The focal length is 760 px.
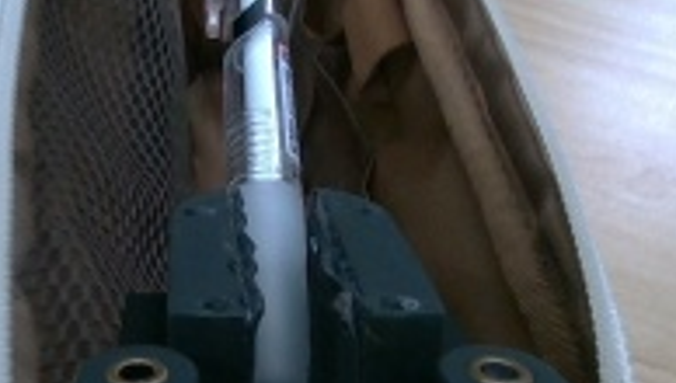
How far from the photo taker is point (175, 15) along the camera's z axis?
21.5 cm

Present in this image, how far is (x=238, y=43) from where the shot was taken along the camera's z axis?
130 millimetres

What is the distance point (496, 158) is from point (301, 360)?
0.200 ft

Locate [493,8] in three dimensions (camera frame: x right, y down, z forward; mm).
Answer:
(28, -34, 148)

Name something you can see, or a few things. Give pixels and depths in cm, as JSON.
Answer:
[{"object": "open pouch", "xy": [1, 141], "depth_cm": 9.5}, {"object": "pen", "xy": [266, 123], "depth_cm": 11.5}]

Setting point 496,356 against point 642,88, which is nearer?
point 496,356

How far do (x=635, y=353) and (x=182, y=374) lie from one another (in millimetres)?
190

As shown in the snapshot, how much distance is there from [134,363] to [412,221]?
0.10m

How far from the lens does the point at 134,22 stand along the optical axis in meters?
0.20

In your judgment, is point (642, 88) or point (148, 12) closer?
point (148, 12)

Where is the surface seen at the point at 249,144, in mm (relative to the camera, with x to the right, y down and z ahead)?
(-13, -7, 112)

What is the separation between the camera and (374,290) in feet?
0.26

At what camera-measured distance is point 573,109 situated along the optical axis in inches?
11.48

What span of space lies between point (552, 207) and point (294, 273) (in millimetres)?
41

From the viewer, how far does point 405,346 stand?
77 millimetres

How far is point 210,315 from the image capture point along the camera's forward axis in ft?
0.25

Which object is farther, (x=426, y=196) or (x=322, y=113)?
(x=322, y=113)

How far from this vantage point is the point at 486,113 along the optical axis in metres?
0.14
